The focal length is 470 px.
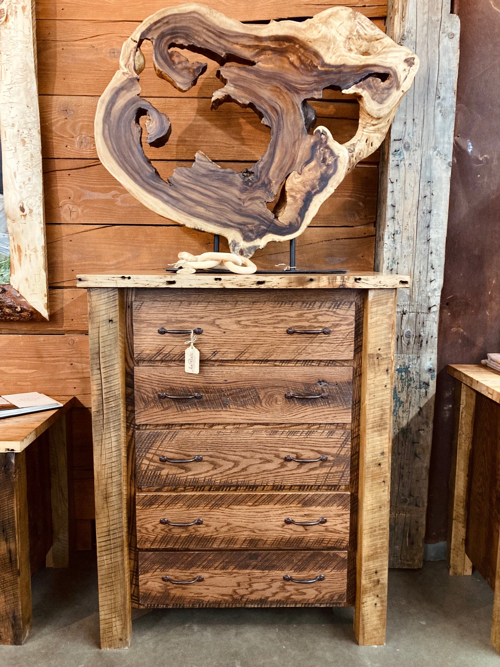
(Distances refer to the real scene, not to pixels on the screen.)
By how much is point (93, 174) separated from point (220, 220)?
0.57 metres

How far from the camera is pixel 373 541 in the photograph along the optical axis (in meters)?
1.40

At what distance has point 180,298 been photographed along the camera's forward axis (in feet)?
4.33

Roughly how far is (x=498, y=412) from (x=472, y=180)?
86 cm

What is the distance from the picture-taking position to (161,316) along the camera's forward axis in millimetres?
1329

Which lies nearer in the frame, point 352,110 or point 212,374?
point 212,374

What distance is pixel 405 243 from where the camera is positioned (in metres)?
1.73

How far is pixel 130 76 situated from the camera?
1478 mm

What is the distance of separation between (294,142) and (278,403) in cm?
84

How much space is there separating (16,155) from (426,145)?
1.46 meters

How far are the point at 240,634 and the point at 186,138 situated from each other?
169 cm

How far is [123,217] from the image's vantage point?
1.77m

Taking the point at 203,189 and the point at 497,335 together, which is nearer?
the point at 203,189

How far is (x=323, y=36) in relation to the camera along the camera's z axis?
1.49 m

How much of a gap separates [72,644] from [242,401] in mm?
918

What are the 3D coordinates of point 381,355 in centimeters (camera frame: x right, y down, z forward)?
(37, 6, 134)

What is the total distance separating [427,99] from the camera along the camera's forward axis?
167 cm

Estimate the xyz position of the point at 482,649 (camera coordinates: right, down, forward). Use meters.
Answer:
(0.71, 0.96, 1.44)

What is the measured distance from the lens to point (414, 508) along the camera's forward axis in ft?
6.01

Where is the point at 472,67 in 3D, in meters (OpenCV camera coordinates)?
(0.81, -0.96, 1.71)

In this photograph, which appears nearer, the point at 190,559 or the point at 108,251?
the point at 190,559
